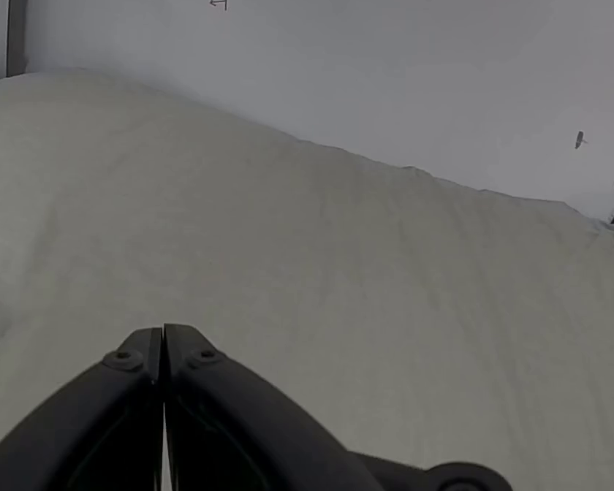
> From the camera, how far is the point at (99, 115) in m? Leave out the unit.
0.680
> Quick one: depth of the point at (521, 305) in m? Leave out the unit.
0.537
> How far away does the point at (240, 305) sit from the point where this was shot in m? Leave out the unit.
0.391
